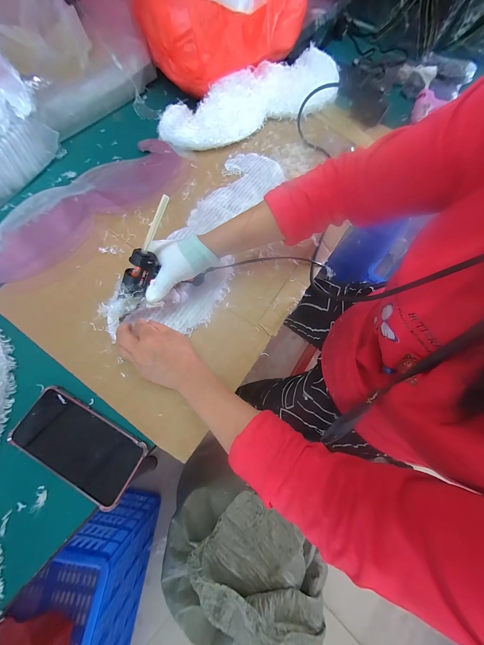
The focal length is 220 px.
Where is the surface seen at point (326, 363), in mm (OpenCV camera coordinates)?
(162, 79, 429)

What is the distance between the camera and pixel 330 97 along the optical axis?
51.5 centimetres

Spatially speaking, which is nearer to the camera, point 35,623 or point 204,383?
point 204,383

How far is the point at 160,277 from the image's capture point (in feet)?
0.951

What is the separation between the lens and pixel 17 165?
42.1 centimetres

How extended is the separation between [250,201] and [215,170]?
11.3 cm

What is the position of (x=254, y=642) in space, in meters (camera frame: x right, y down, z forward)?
(0.029, 0.735, 0.511)

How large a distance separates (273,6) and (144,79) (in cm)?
31.9

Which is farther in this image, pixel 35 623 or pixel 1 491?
pixel 35 623

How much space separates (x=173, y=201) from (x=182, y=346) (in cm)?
29.7

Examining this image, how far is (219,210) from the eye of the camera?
0.420 meters

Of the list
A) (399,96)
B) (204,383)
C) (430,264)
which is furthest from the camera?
(399,96)

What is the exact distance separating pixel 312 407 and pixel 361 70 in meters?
0.869

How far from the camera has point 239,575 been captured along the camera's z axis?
1.959ft

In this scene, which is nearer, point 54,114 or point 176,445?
point 176,445

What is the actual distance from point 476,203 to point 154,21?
2.294 ft

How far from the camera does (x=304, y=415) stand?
0.491m

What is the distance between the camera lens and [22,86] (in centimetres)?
37.7

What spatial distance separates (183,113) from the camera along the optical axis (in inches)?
19.25

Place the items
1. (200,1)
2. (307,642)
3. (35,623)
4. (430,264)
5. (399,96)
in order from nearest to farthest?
(430,264) < (200,1) < (307,642) < (399,96) < (35,623)

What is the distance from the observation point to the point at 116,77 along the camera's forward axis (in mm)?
492

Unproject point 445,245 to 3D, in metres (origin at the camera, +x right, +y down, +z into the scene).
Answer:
(0.175, -0.067, 0.191)

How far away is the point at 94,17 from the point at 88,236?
489 millimetres
